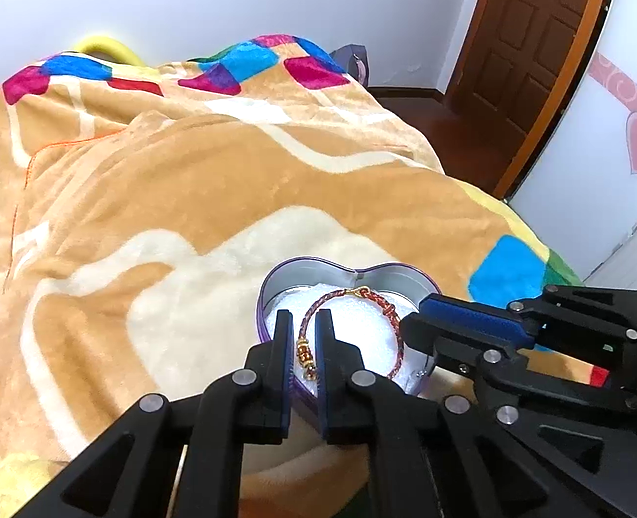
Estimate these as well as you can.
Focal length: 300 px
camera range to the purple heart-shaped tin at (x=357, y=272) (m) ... 0.169
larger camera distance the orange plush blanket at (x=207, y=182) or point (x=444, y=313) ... orange plush blanket at (x=207, y=182)
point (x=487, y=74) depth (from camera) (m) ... 1.416
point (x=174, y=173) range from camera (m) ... 0.197
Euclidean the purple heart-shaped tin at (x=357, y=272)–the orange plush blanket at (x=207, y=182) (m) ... 0.123
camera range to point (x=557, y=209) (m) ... 0.877
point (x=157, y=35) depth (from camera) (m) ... 0.839
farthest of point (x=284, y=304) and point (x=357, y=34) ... point (x=357, y=34)
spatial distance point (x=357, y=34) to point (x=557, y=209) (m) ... 1.267
